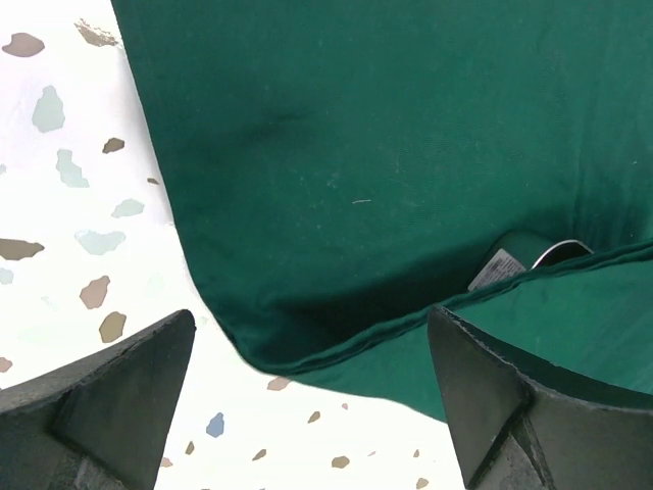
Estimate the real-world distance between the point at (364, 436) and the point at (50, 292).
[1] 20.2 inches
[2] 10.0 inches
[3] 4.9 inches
2

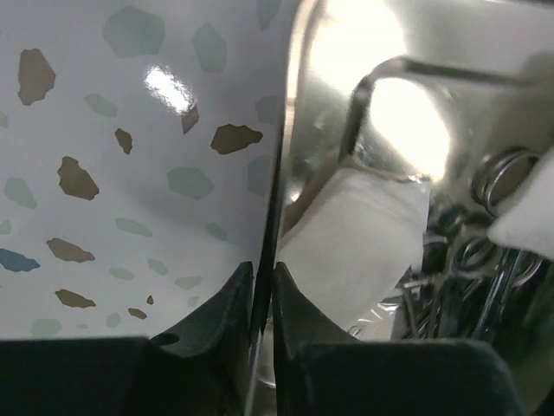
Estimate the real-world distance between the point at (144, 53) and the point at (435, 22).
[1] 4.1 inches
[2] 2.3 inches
1

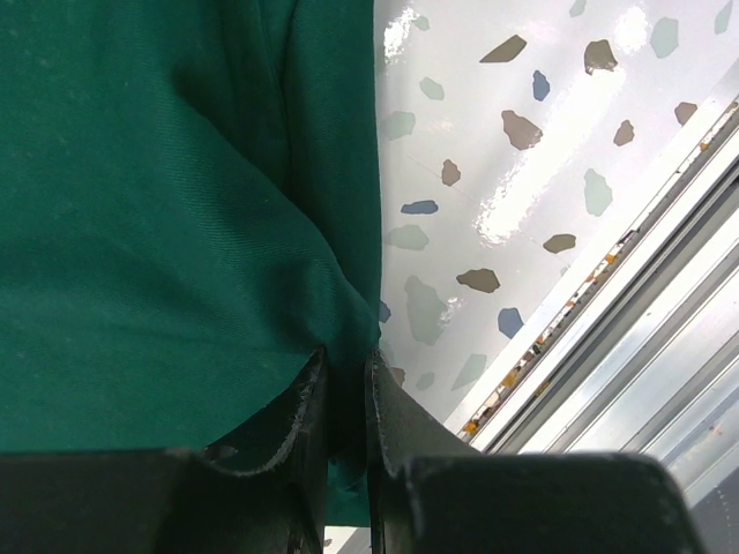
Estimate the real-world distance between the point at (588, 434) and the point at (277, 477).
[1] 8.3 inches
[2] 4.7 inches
1

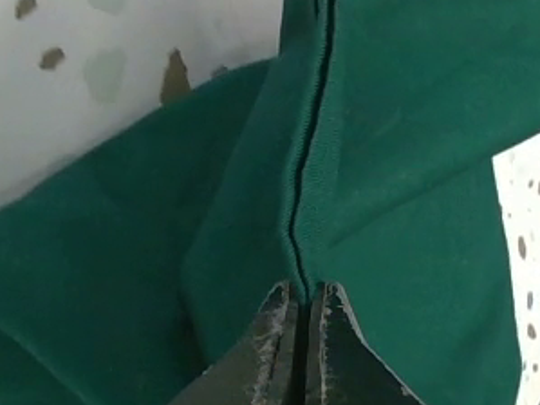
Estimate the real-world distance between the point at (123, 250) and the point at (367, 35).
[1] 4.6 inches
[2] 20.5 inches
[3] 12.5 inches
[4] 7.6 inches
1

